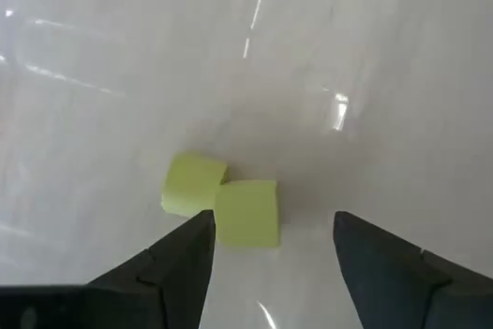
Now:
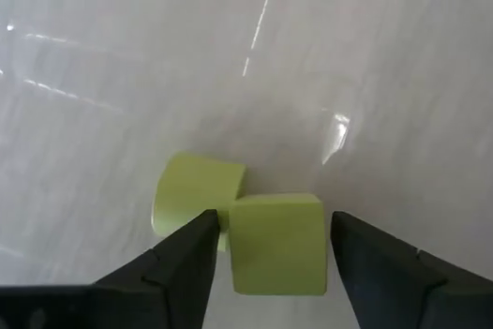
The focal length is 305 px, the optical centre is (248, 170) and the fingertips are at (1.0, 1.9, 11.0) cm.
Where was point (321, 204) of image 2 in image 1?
[277, 187]
